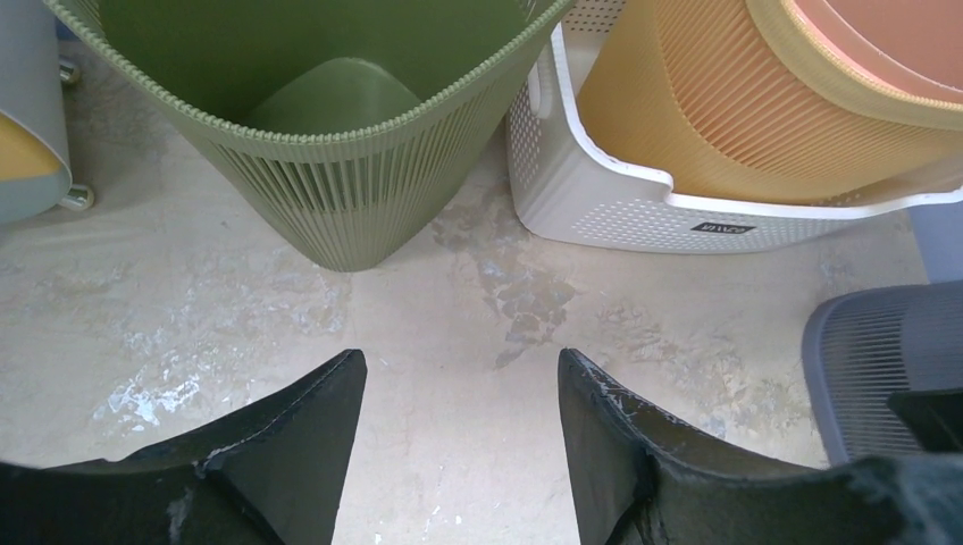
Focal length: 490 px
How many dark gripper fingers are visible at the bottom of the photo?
There are two dark gripper fingers.
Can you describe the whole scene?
Several plastic bins and baskets sit on a worn, pale floor with patchy marks. A ribbed olive-green bin stands near a white perforated basket that holds yellow-orange and pink containers, and part of a grey-blue slatted item shows on the right. Dark gripper fingers reach in from the bottom of the view.
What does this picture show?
It shows a gripper's view of colourful plastic bins and baskets on a scuffed, light-coloured floor.
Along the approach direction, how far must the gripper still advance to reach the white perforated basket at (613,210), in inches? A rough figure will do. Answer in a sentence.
The axial distance from the jaws to the white perforated basket at (613,210) is 9 inches.
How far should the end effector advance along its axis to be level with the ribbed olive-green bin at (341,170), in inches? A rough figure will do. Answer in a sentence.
The forward offset of the ribbed olive-green bin at (341,170) from the gripper's fingertips along the tool axis is 4 inches.
